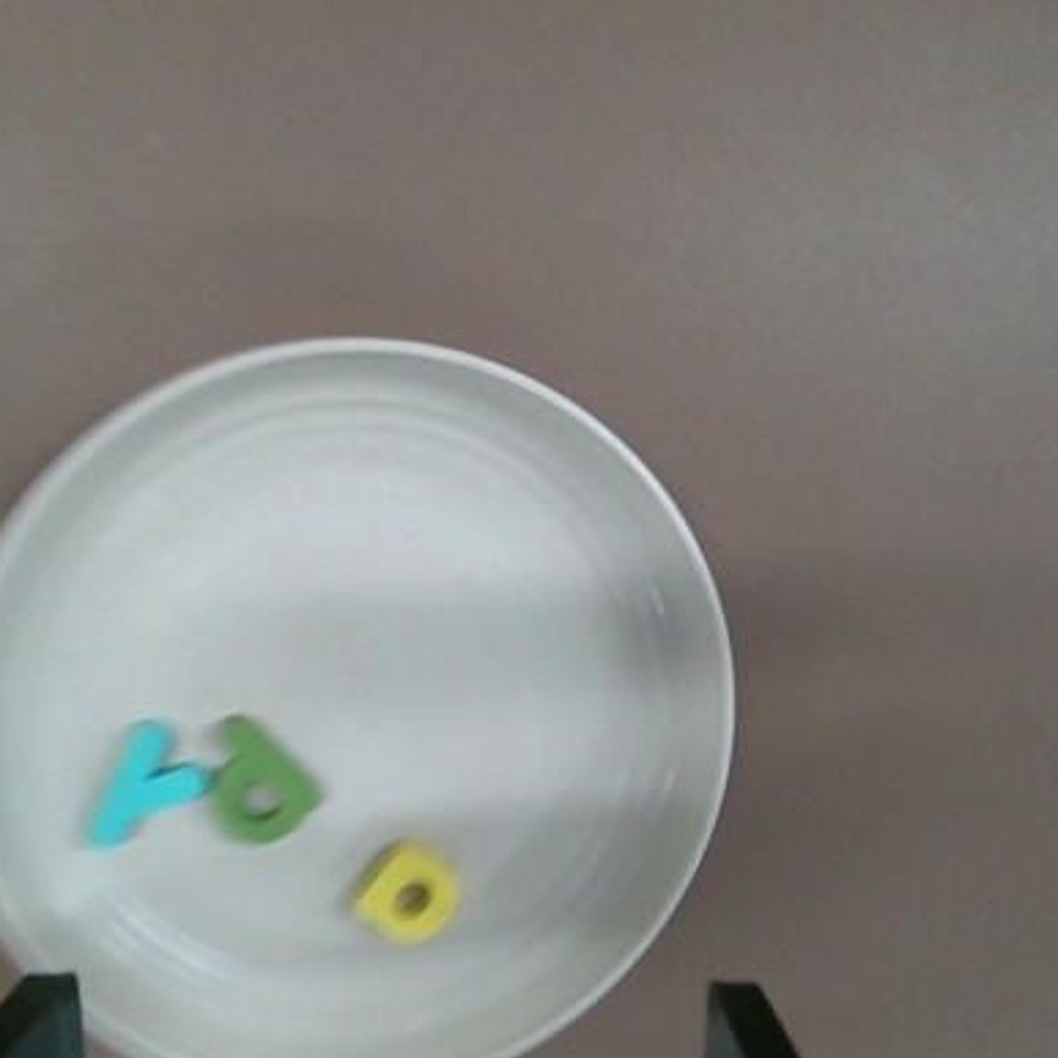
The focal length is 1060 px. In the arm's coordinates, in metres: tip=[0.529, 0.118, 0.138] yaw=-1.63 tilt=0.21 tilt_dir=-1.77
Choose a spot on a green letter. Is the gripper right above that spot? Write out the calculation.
Green letter: at (261, 782)
Going straight down, the gripper lands at: (333, 773)
Offset right in the image ≈ -0.019 m
Offset up in the image ≈ -0.001 m
Image right, in the arm's axes = (cos(yaw), sin(yaw)) = (cos(-1.63), sin(-1.63)) = (-0.059, -0.998)
Image up, in the arm's axes = (-sin(yaw), cos(yaw)) = (0.998, -0.059)
Move = offset right · image right + offset up · image up = -0.019 · (-0.059, -0.998) + (-0.001) · (0.998, -0.059) = (0.000, 0.019) m
New position = tip + move = (0.529, 0.118) + (0.000, 0.019) = (0.529, 0.137) m
Distance to move = √(0.000² + 0.019²) = 0.019 m
Lined up (within 0.02 m)? 0.019 < 0.02, so yes
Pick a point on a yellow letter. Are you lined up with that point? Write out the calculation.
Yellow letter: at (407, 892)
Going straight down, the gripper lands at: (333, 773)
Offset right in the image ≈ 0.019 m
Offset up in the image ≈ -0.037 m
Image right, in the arm's axes = (cos(yaw), sin(yaw)) = (cos(-1.63), sin(-1.63)) = (-0.059, -0.998)
Image up, in the arm's axes = (-sin(yaw), cos(yaw)) = (0.998, -0.059)
Move = offset right · image right + offset up · image up = 0.019 · (-0.059, -0.998) + (-0.037) · (0.998, -0.059) = (-0.038, -0.017) m
New position = tip + move = (0.529, 0.118) + (-0.038, -0.017) = (0.491, 0.101) m
Distance to move = √((-0.038)² + (-0.017)²) = 0.042 m
Lined up (within 0.02 m)? 0.042 ≥ 0.02, so no
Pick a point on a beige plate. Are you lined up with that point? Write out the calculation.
Beige plate: at (360, 563)
Going straight down, the gripper lands at: (333, 773)
Offset right in the image ≈ 0.009 m
Offset up in the image ≈ 0.057 m
Image right, in the arm's axes = (cos(yaw), sin(yaw)) = (cos(-1.63), sin(-1.63)) = (-0.059, -0.998)
Image up, in the arm's axes = (-sin(yaw), cos(yaw)) = (0.998, -0.059)
Move = offset right · image right + offset up · image up = 0.009 · (-0.059, -0.998) + 0.057 · (0.998, -0.059) = (0.056, -0.012) m
New position = tip + move = (0.529, 0.118) + (0.056, -0.012) = (0.585, 0.106) m
Distance to move = √(0.056² + (-0.012)²) = 0.057 m
Lined up (within 0.02 m)? 0.057 ≥ 0.02, so no
